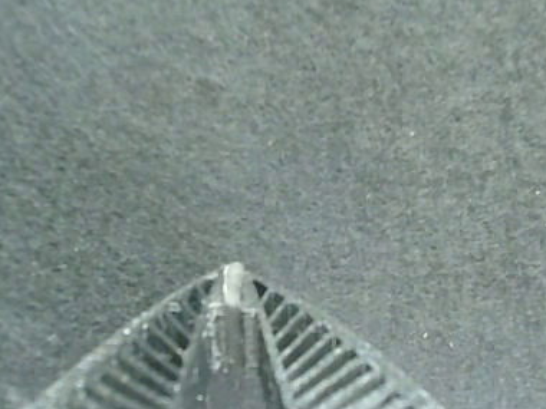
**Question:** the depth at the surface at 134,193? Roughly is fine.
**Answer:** About 16 centimetres.

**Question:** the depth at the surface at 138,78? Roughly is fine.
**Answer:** About 17 centimetres.

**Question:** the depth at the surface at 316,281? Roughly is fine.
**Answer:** About 16 centimetres.

